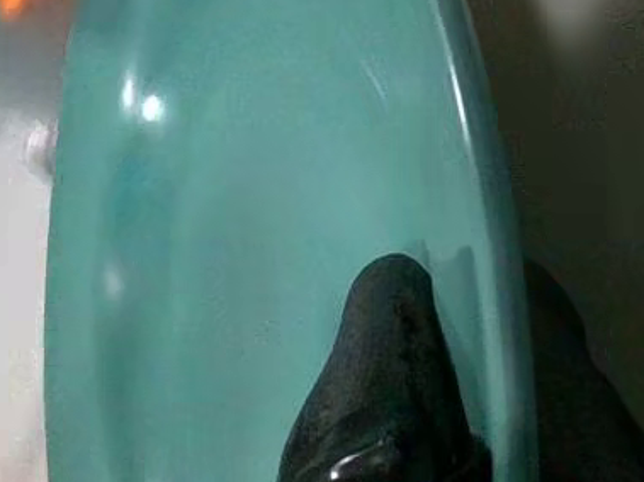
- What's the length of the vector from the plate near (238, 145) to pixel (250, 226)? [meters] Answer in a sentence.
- The distance separating the plate near (238, 145) and pixel (250, 226) is roughly 0.019 meters.
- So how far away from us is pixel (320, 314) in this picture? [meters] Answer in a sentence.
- The depth of pixel (320, 314) is 0.130 meters.
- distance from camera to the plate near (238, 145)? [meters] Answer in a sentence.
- The range from the camera to the plate near (238, 145) is 0.158 meters.
